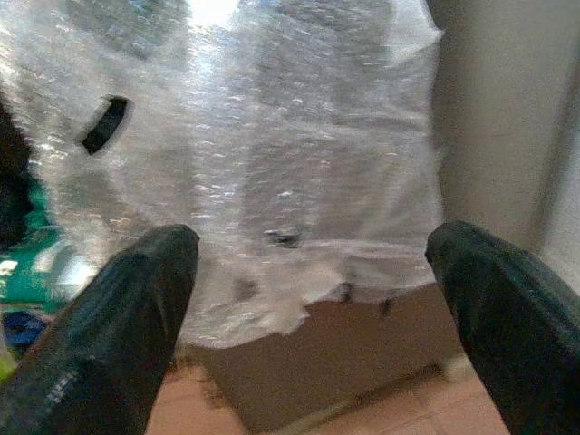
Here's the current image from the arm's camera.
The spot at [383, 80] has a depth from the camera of 29.4 centimetres.
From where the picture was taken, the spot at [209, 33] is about 23.0 centimetres away.
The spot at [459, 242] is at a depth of 8.8 centimetres.
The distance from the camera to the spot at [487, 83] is 40.3 centimetres.
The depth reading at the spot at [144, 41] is 22.6 centimetres.
